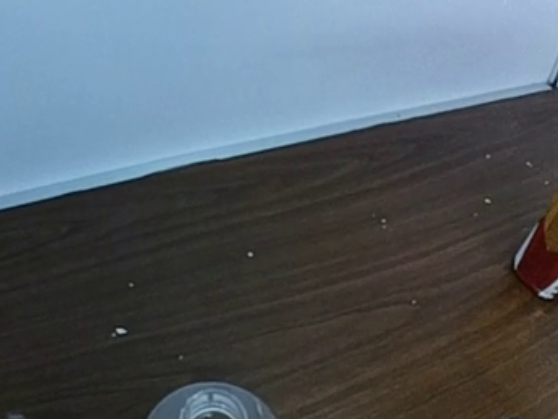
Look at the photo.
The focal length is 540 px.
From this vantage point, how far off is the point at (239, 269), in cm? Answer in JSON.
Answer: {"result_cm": 48.2}
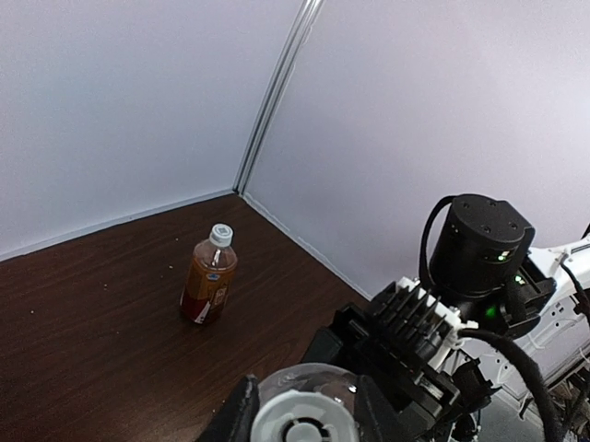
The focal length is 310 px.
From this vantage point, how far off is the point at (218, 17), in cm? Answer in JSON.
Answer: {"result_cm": 50.6}
